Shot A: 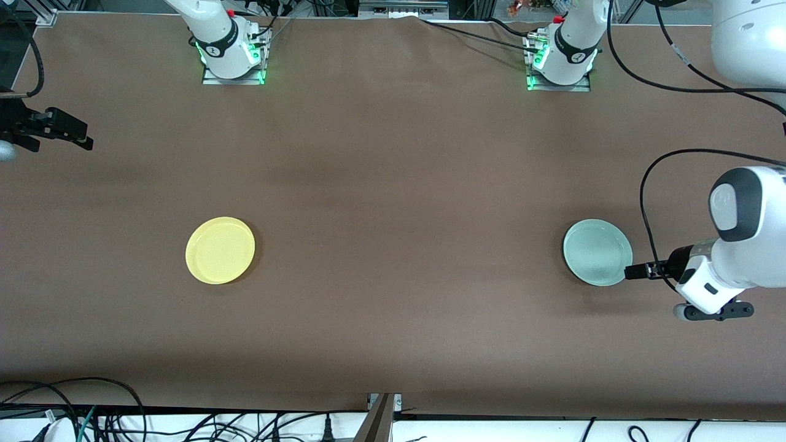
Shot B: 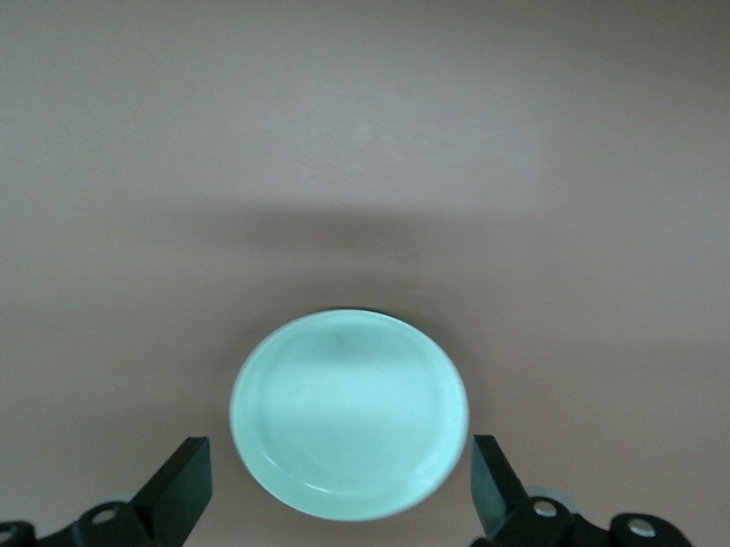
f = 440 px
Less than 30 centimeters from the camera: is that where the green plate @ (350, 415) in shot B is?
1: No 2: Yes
1

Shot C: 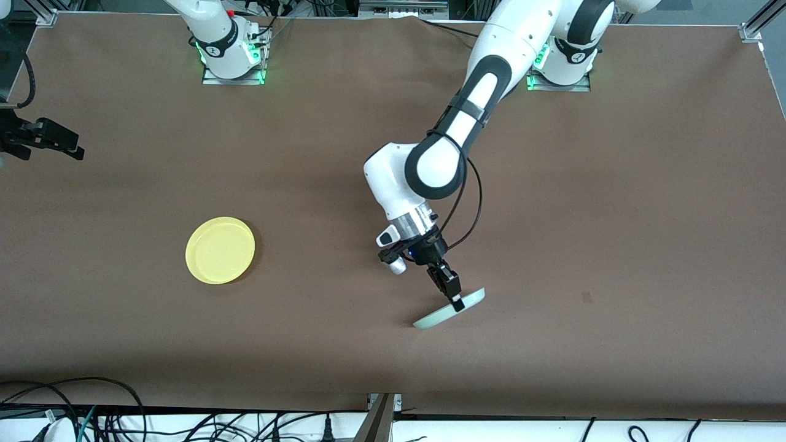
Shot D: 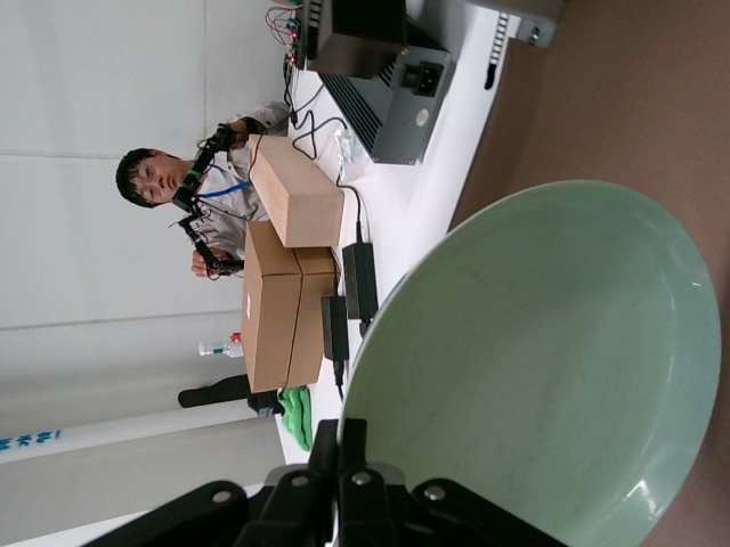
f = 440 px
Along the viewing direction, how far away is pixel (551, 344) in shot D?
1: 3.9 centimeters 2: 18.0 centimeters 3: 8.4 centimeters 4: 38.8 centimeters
2

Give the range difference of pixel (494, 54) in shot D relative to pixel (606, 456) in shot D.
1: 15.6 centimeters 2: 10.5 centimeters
1

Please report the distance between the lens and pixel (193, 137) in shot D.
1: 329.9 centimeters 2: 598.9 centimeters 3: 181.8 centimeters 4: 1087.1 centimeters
3

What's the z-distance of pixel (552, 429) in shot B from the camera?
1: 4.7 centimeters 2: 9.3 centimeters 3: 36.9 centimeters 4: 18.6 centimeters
3

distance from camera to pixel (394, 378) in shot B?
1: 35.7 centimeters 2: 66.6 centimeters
1

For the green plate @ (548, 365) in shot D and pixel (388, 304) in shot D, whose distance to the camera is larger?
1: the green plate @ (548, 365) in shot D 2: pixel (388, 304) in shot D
1

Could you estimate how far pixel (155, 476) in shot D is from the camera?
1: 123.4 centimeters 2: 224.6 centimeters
2

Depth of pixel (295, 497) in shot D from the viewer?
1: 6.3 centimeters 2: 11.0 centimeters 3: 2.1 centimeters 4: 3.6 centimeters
2

